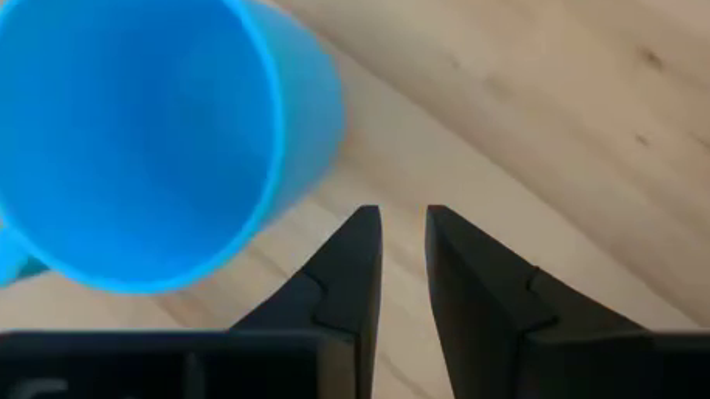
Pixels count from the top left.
The blue mug lies, in relation to the handle, on the right side of it in the image.
Looking at the image, the handle is positioned relative to the blue mug in this vertical direction: down.
